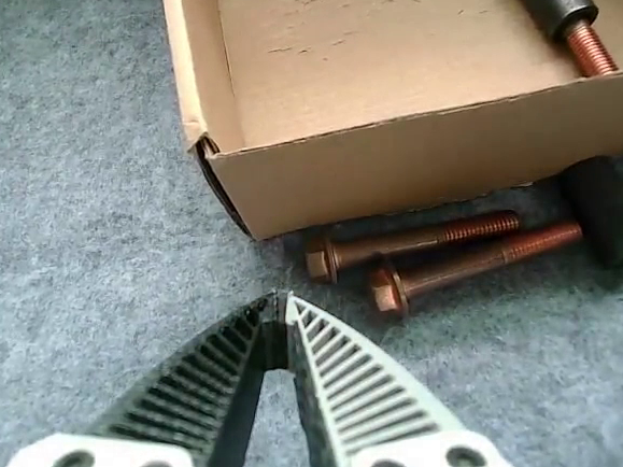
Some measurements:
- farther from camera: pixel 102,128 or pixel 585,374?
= pixel 102,128
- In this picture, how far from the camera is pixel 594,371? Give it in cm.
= 14.8
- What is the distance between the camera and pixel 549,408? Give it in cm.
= 14.5
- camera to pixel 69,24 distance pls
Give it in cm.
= 19.8
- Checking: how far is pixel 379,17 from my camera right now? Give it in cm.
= 18.6
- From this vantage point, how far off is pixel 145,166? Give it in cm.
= 17.3
